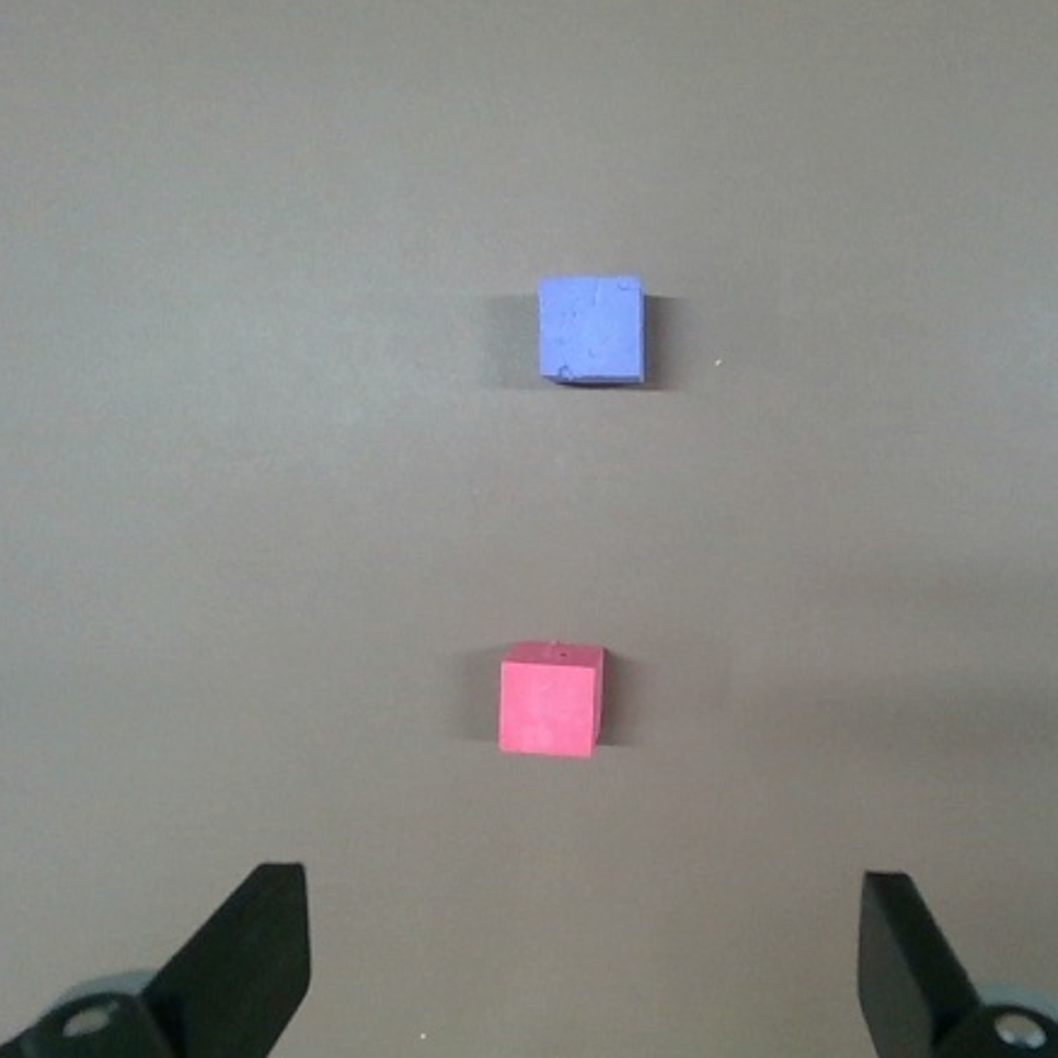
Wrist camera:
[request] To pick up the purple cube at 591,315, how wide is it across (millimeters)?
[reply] I'd estimate 61 mm.
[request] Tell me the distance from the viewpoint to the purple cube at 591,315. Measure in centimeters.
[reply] Its depth is about 56.2 cm.
